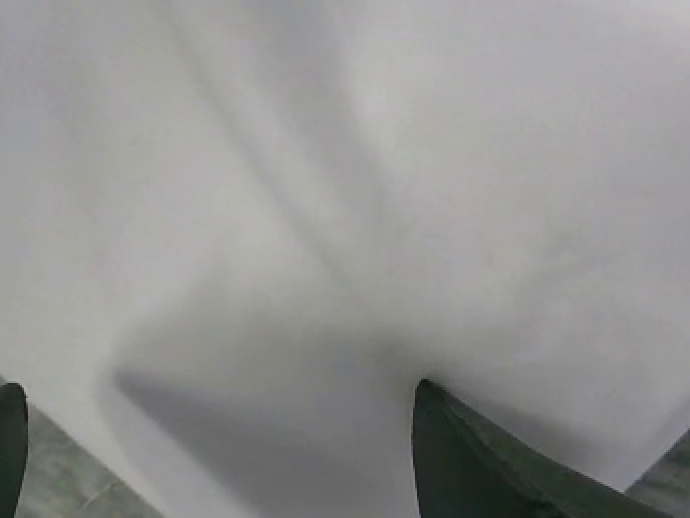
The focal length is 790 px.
Operator: Would a 0.11 meters advance of the TCP along its approach vector fall short of the white cloth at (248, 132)?
Robot: No.
